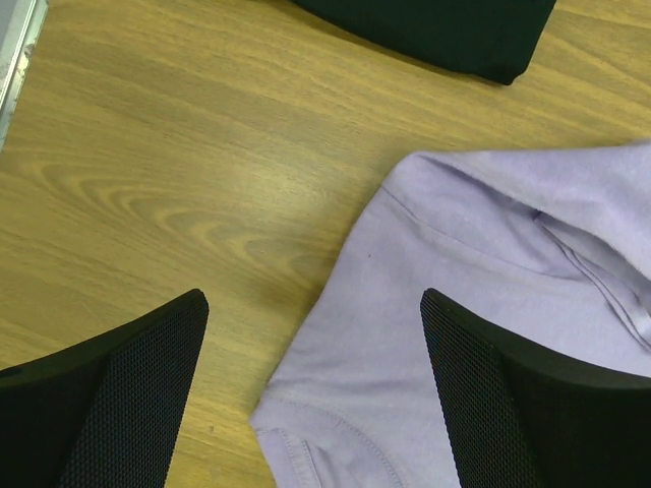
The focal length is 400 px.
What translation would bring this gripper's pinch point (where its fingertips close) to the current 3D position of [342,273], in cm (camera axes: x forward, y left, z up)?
(6.7, -1.3, 0.3)

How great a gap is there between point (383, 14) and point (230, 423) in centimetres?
22.9

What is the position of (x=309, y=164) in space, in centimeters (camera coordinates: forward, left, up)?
(21.2, 1.0, 4.6)

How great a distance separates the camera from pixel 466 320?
0.353 ft

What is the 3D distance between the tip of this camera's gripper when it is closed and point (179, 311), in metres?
0.048

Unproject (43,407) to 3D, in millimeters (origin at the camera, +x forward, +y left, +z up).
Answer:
(65, 47, -26)

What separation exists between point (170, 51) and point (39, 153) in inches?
3.54

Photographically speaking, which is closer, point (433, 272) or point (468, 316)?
point (468, 316)

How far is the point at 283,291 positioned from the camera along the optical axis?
218 mm

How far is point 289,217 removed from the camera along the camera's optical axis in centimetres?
21.5

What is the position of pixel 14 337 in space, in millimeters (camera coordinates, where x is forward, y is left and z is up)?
(220, 176, -49)

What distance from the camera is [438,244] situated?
0.706ft

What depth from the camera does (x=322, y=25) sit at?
207 mm

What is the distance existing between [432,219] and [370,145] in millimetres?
51

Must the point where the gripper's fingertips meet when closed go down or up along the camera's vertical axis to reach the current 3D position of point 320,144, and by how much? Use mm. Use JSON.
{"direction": "up", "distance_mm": 72}

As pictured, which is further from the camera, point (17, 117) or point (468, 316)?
point (17, 117)

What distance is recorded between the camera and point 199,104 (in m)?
0.210

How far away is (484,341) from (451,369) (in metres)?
0.026

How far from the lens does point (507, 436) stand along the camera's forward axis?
79 millimetres

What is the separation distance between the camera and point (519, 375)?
74mm

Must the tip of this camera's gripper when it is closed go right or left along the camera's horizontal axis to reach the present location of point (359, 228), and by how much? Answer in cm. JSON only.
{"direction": "right", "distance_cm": 2.3}

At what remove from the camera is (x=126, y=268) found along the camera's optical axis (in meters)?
0.217

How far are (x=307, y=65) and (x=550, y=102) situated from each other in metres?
0.130

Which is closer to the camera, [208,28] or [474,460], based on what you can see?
[474,460]

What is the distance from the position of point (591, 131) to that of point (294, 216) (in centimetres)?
16.5
